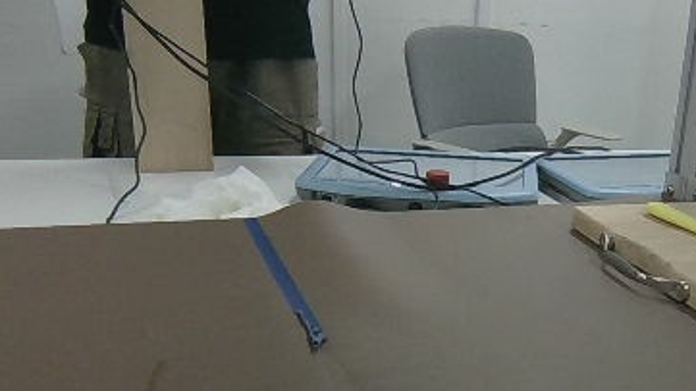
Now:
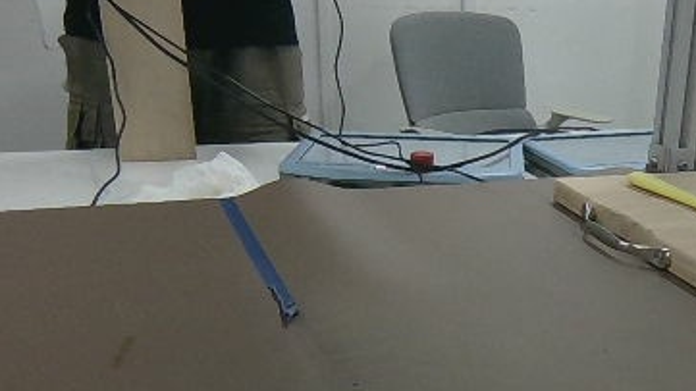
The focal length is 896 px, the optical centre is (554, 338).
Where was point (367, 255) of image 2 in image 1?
[390, 281]
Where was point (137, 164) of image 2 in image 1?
[156, 175]
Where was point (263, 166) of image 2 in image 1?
[280, 181]
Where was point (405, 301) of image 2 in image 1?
[429, 330]
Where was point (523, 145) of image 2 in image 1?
[537, 165]
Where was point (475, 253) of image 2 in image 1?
[496, 281]
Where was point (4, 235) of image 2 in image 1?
[35, 253]
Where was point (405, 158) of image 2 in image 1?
[421, 177]
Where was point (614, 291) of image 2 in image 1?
[633, 324]
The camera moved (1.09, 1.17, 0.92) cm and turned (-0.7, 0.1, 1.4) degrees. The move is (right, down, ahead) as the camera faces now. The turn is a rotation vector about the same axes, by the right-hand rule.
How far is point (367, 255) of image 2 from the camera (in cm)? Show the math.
Same point in image 1: (390, 281)
Lens distortion: small
With the camera's turn undone = (390, 281) rotated by (0.7, -0.1, -1.4) degrees = (387, 274)
Shift in x = 387 − 367 = 20 px
Pixels from centre = 387 − 554 = -167 px
Depth = (focal length × move right − pixels from centre × move ahead) ÷ shift = (896 × 1.09 − (-167) × 0.92) ÷ 20 = (976.64 − (-153.64)) ÷ 20 = 1130.28 ÷ 20 = 56.5 cm
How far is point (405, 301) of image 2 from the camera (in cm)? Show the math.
Same point in image 1: (429, 330)
Lens distortion: small
With the camera's turn undone = (429, 330) rotated by (0.7, -0.1, -1.4) degrees = (427, 322)
Shift in x = 427 − 405 = 22 px
Pixels from centre = 427 − 554 = -127 px
Depth = (focal length × move right − pixels from centre × move ahead) ÷ shift = (896 × 1.09 − (-127) × 0.92) ÷ 22 = (976.64 − (-116.84)) ÷ 22 = 1093.48 ÷ 22 = 49.7 cm
